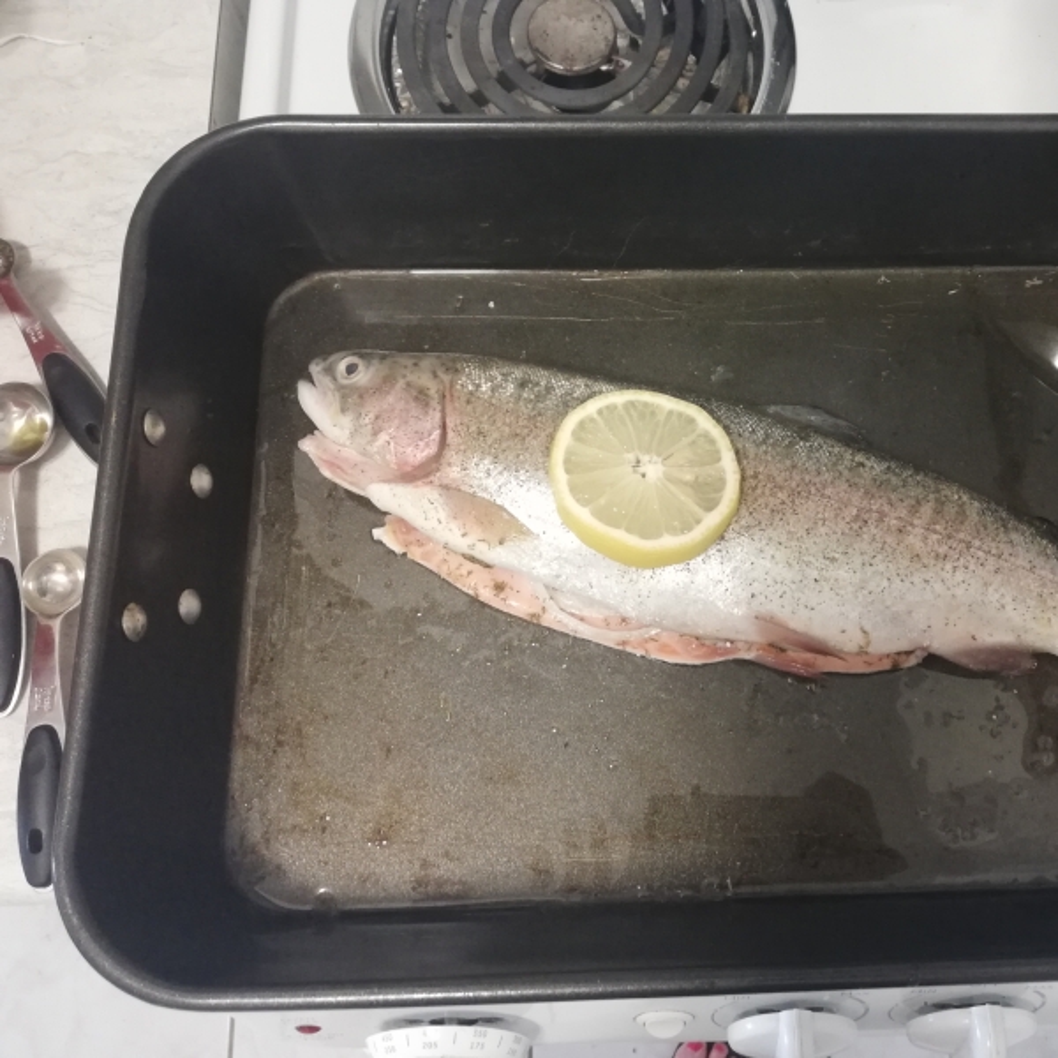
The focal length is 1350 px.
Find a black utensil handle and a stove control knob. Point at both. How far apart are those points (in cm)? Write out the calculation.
Black utensil handle: at (37, 803), depth ≈ 50.9 cm
Stove control knob: at (972, 1030), depth ≈ 44.1 cm
Offset across the image ≈ 33.6 cm
Depth offset = 50.9 − 44.1 = 6.8 cm
Straight-line distance = √(offset across the image² + depth offset²) = √(33.6² + 6.8²) = 34.3 cm
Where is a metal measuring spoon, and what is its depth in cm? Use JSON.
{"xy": [44, 707], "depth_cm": 52.5}
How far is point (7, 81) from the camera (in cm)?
61.6
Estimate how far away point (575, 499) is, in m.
0.51
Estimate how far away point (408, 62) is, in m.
0.55
